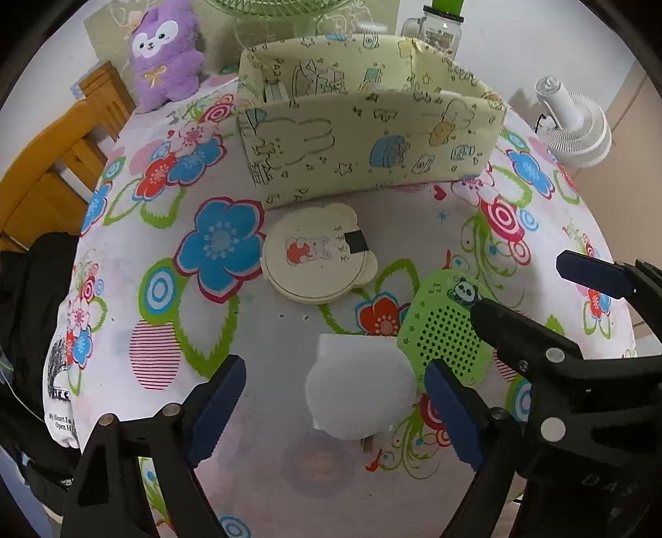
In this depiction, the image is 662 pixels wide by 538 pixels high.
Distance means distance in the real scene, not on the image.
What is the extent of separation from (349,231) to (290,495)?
195 millimetres

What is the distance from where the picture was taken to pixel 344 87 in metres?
0.22

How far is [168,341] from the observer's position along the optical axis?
0.529 ft

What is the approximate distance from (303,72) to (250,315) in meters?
0.24

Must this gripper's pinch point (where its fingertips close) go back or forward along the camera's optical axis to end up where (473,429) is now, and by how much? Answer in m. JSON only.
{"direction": "back", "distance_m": 0.068}

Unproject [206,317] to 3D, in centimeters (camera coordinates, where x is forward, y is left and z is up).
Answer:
(16.8, 9.2, -2.1)

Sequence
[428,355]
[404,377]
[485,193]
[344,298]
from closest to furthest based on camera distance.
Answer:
[404,377] < [428,355] < [344,298] < [485,193]

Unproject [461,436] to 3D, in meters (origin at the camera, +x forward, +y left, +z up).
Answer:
(0.068, -0.044, -0.051)

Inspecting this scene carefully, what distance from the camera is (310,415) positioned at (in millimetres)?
149

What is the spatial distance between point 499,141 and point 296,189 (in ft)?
0.95

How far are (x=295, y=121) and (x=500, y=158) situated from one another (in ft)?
0.86

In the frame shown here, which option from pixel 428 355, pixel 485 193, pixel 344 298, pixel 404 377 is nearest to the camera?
pixel 404 377

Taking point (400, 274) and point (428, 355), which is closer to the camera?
point (428, 355)

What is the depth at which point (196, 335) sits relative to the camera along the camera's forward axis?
16.3cm

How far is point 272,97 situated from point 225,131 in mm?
87

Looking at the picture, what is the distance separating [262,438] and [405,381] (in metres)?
0.10

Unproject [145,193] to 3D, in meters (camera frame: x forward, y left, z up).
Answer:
(0.209, 0.207, 0.105)

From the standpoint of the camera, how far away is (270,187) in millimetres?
170

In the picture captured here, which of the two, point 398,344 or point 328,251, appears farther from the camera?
point 328,251

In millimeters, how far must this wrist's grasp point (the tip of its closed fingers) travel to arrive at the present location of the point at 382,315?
55

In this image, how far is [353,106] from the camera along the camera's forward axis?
0.12 meters

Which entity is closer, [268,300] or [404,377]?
[404,377]

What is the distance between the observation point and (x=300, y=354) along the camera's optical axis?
0.16 metres

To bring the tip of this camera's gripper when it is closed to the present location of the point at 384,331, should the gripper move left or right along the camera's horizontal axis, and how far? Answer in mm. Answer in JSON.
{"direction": "right", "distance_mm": 35}

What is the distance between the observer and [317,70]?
0.627 ft

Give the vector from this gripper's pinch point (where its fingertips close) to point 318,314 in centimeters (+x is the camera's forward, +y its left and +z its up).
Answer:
(4.0, 1.0, 1.7)

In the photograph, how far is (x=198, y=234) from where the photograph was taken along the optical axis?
0.19 m
